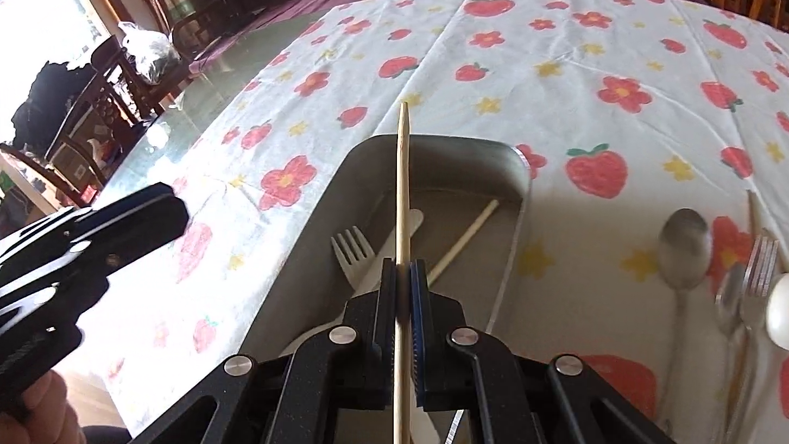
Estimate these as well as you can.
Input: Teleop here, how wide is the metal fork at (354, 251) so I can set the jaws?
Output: 2.4 cm
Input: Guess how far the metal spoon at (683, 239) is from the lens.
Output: 15.1 cm
